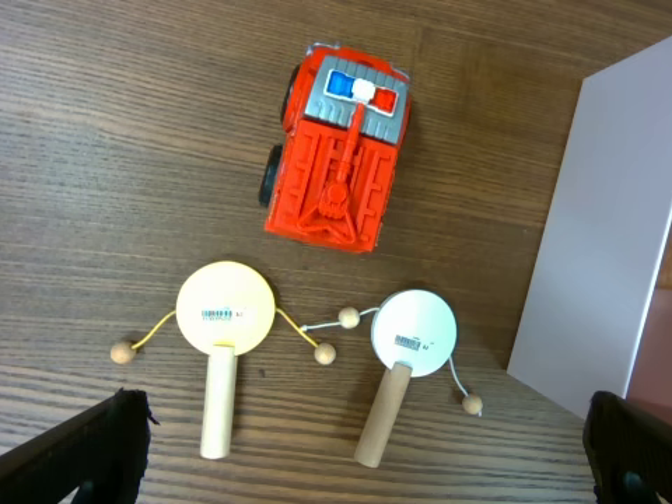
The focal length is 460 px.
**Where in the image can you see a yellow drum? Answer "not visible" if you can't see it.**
(224, 311)

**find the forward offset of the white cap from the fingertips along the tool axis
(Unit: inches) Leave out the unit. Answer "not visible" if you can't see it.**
not visible

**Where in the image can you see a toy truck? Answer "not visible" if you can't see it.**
(339, 144)

